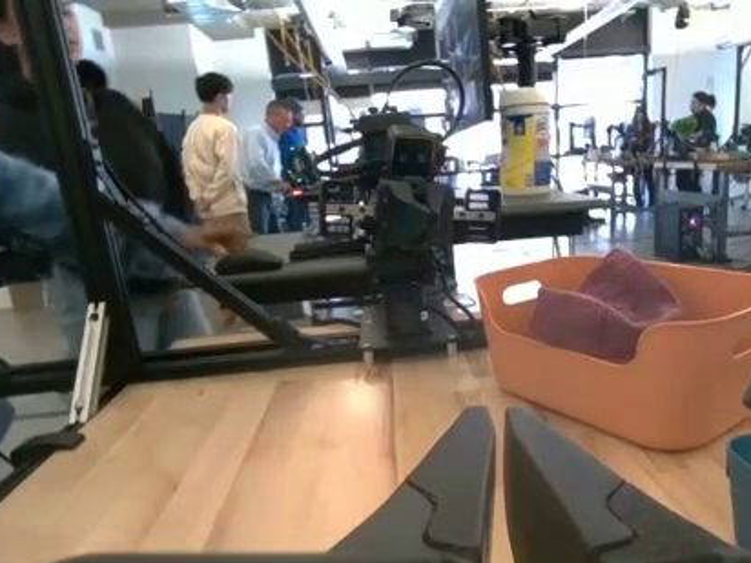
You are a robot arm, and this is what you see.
[request] Lining up with the workstation seen at (296, 467) — what's the left/right and up/down move for the gripper? A rough figure will do. Don't use digits.
[reply] left by fourteen centimetres / down by twenty-three centimetres
[request] How far away along the pointing direction is the workstation seen at (296, 467) from the gripper fingertips? A rough figure will do. Don't use digits.
[reply] thirty-four centimetres
